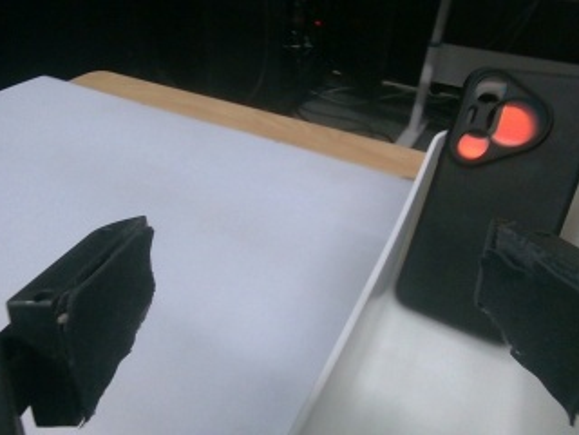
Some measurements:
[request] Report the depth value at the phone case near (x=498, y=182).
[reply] 24.6 cm
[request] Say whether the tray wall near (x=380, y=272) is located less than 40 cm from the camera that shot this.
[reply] yes
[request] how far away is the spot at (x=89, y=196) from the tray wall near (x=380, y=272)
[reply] 28.9 cm
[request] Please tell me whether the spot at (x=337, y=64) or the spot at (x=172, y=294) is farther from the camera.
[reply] the spot at (x=337, y=64)
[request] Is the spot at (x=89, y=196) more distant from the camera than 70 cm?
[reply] no
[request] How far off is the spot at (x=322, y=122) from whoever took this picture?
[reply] 181.6 cm
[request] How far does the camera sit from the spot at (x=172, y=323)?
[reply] 25.5 cm
